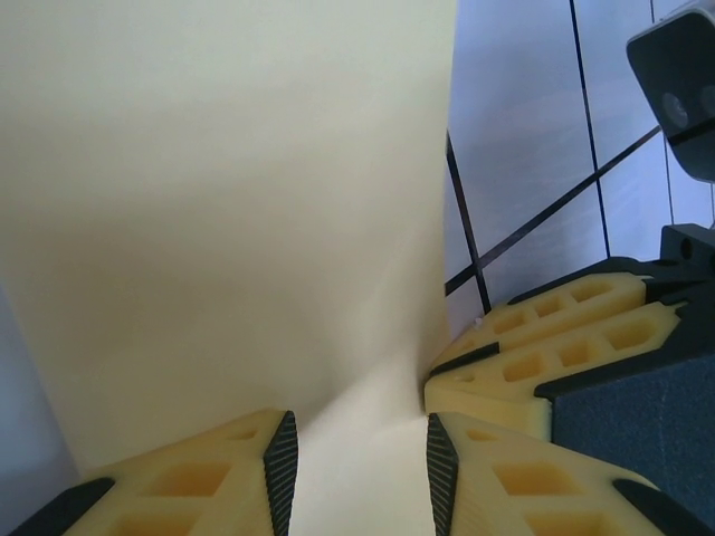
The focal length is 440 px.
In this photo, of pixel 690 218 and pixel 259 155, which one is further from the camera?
pixel 690 218

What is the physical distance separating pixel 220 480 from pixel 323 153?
0.07 metres

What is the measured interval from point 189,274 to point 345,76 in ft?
0.20

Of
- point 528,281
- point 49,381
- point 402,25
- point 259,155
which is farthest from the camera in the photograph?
point 528,281

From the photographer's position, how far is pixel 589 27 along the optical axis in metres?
0.19

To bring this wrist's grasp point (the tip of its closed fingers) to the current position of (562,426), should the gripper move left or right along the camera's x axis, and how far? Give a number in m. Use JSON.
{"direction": "right", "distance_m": 0.041}

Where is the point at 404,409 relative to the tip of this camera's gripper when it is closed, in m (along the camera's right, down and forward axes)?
(0.012, 0.004, 0.029)

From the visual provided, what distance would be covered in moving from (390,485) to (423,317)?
0.153 ft

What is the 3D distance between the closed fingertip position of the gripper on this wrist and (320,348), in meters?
0.02

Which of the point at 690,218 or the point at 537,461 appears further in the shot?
the point at 690,218

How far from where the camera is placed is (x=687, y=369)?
82 millimetres

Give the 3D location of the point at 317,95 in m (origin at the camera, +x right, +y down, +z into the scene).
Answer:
(-0.009, -0.040, 0.100)

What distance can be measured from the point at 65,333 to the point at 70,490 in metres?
0.02

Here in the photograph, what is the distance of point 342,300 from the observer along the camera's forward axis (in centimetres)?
10.7

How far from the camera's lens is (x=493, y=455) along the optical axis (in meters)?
0.07

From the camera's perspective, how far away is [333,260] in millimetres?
105

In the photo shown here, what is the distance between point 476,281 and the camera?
0.14m

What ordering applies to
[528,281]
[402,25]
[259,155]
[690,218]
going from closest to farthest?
1. [259,155]
2. [402,25]
3. [528,281]
4. [690,218]

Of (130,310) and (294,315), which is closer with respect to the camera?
(130,310)

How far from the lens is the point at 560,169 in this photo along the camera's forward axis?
175 millimetres

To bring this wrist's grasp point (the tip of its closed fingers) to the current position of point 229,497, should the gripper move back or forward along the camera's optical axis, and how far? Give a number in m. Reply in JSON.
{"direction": "back", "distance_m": 0.035}

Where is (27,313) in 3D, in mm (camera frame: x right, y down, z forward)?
(-50, 7, 67)

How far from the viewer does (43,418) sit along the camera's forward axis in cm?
6.9

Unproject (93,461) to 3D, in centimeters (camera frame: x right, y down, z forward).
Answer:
(-4.4, 3.2, 7.4)

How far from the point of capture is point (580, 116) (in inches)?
7.34

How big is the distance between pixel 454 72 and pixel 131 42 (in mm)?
90

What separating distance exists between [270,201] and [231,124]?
17 mm
